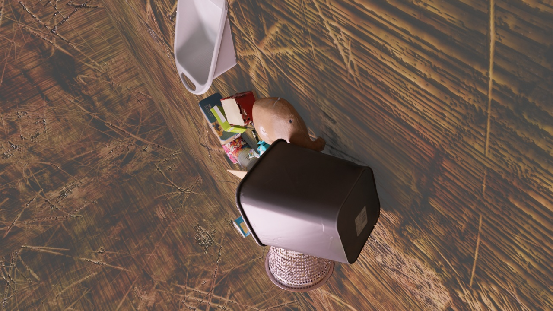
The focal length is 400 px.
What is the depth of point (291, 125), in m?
0.877
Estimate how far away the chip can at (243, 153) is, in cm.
140.1
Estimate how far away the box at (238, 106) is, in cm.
112.5
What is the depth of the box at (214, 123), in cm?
138.8
